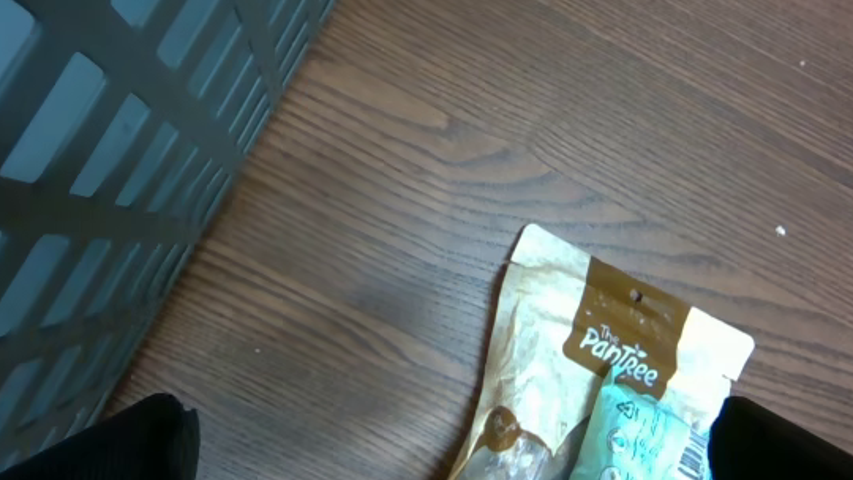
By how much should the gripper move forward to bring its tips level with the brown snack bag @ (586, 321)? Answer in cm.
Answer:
16.4 cm
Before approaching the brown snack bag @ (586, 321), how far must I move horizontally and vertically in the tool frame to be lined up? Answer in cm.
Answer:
right by 8.2 cm and down by 8.9 cm
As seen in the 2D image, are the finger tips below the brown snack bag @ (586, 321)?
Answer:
yes
